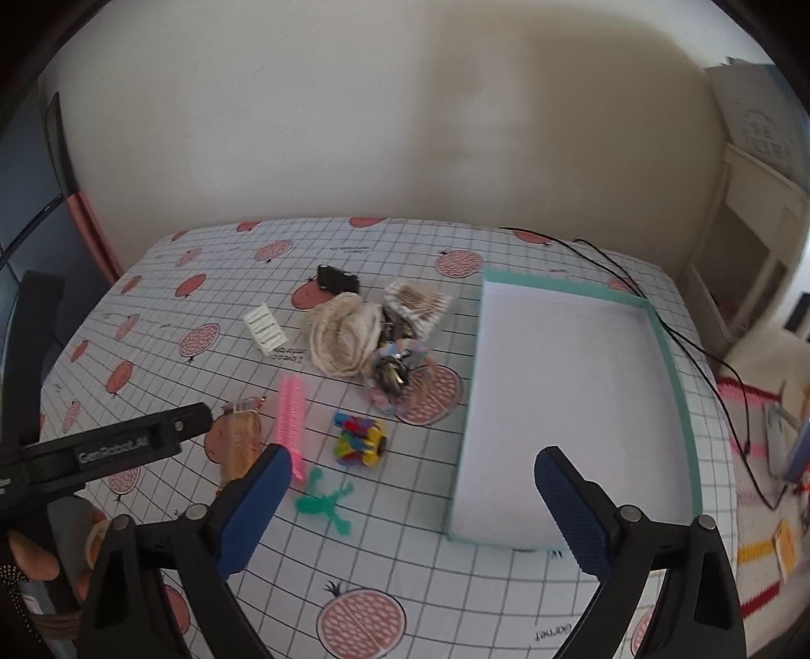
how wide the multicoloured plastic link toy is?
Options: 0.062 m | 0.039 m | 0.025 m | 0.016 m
0.039 m
